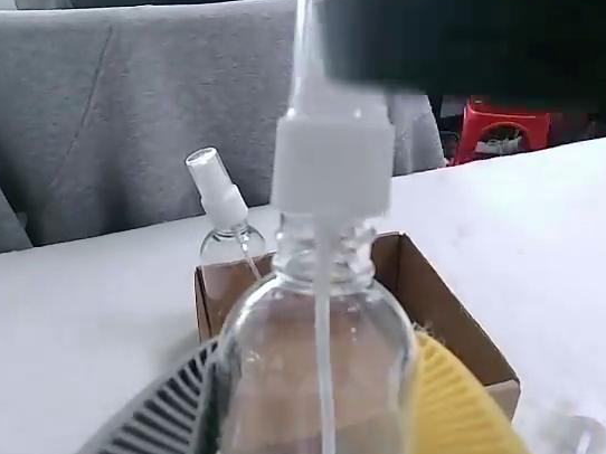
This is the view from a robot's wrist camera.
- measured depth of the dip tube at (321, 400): 4.1 in
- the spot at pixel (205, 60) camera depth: 19.0 in
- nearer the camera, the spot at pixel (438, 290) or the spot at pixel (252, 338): The spot at pixel (252, 338)
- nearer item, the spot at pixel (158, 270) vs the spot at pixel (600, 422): The spot at pixel (600, 422)
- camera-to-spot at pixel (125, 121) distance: 19.4 in
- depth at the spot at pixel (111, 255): 19.0 in
